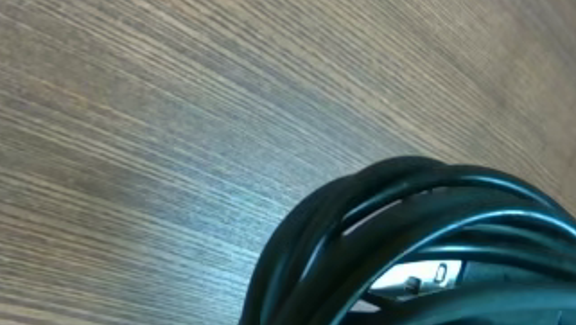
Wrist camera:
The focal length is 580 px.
Who's closer to the camera, the spot at pixel (108, 306) or the spot at pixel (6, 114)? spot at pixel (6, 114)
Please tell me the depth of the spot at pixel (158, 250) as seen from the camera. (in meters) Round it. Leave out the unit. 0.24
how far away is the spot at pixel (408, 103) from the camera in this shot
(in meters) Round it. Leave out the unit. 0.32
